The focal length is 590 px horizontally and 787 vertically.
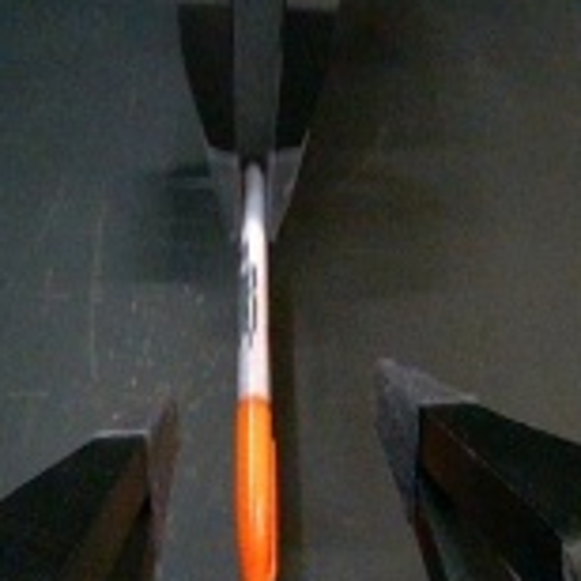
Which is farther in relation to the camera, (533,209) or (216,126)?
(533,209)

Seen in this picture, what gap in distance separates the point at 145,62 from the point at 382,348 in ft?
0.590

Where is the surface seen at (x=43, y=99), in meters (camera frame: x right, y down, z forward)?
(-0.134, -0.078, 0.316)

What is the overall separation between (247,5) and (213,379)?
0.597 feet

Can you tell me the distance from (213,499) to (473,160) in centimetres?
19.1

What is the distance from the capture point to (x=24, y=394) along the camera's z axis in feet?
0.828

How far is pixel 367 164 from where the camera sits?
1.032ft

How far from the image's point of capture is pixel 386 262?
29.2 centimetres

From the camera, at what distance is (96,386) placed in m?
0.256

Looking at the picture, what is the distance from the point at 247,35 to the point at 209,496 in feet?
0.664

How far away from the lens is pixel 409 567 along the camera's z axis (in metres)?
0.238

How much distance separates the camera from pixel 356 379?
0.267 meters

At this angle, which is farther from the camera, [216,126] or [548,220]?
[548,220]

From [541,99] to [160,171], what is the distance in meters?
0.215

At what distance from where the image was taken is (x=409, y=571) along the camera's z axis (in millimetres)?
237

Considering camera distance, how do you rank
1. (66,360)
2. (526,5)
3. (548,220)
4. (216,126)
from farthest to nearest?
(526,5)
(548,220)
(66,360)
(216,126)

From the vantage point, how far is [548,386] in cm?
27.3

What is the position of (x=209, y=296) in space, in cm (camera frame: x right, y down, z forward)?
(-3.8, 0.2, 27.8)

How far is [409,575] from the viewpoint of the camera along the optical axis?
23.6 cm

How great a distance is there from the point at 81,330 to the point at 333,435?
0.120 metres

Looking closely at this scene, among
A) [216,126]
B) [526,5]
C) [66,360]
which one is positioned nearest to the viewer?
[216,126]

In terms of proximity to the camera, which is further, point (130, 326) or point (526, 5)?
point (526, 5)

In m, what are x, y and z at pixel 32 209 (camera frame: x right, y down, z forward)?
(-0.129, -0.030, 0.289)
